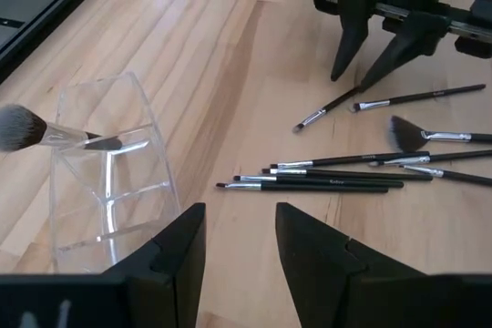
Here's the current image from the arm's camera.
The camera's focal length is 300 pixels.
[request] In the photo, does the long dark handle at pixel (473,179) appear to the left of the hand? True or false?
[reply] False
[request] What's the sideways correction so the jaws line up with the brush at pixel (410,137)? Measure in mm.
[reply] 169 mm to the right
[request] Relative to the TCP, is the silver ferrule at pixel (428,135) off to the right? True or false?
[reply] True
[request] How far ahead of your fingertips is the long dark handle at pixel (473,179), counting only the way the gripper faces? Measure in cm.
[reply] 13.0 cm
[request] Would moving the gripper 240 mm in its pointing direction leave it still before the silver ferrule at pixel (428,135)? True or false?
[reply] False
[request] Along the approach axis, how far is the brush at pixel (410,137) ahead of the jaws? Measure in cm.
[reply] 16.7 cm
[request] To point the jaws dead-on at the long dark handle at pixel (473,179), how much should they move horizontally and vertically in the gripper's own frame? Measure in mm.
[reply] 204 mm to the right, 37 mm down
